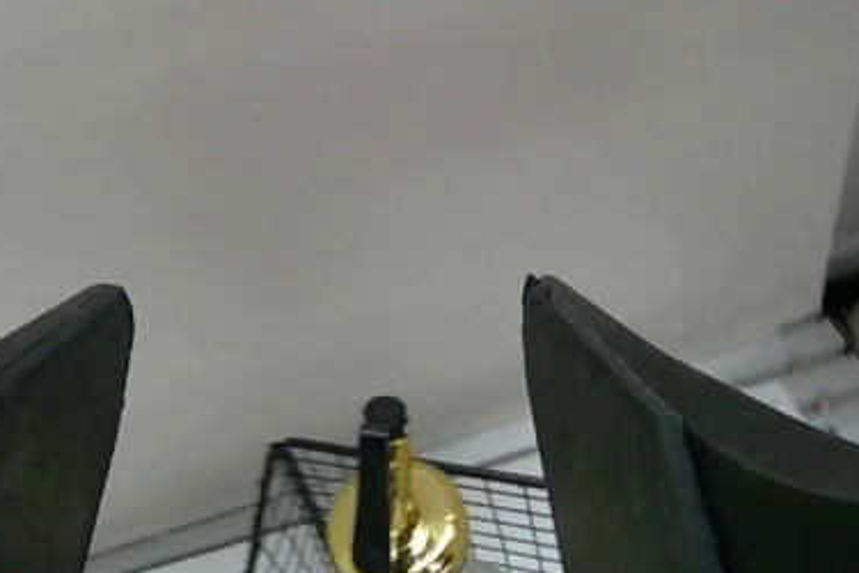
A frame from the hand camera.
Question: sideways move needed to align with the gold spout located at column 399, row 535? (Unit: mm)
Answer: right by 15 millimeters

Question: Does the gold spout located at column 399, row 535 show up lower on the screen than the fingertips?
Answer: yes

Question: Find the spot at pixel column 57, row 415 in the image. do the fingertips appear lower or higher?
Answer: higher

